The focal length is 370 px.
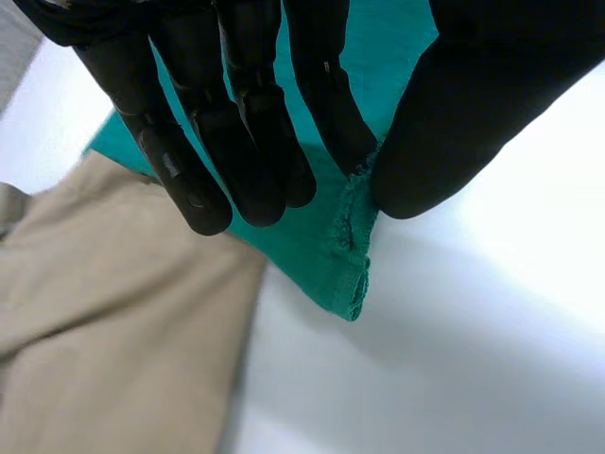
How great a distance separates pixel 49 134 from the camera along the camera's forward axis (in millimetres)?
497

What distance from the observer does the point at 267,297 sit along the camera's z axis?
19.0 centimetres

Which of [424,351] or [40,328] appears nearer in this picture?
[424,351]

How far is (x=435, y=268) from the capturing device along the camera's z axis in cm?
16.4

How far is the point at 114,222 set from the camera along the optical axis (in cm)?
26.7

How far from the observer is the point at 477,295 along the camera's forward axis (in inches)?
6.08

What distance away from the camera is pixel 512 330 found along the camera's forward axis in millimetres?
146

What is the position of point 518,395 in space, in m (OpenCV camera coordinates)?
(0.081, 0.063, 0.139)

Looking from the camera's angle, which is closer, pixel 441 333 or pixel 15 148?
pixel 441 333

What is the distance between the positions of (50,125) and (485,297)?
572 millimetres

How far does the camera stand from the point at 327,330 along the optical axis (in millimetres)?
172

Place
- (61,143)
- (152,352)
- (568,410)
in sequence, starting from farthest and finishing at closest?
1. (61,143)
2. (152,352)
3. (568,410)

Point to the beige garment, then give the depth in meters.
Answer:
(105,312), 0.224 meters

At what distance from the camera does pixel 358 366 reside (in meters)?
0.162

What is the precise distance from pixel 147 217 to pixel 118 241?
0.085 ft

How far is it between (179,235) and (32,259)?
114mm

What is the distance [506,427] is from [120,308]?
0.206m

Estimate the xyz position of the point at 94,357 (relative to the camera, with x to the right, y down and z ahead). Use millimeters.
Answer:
(-119, 73, 209)
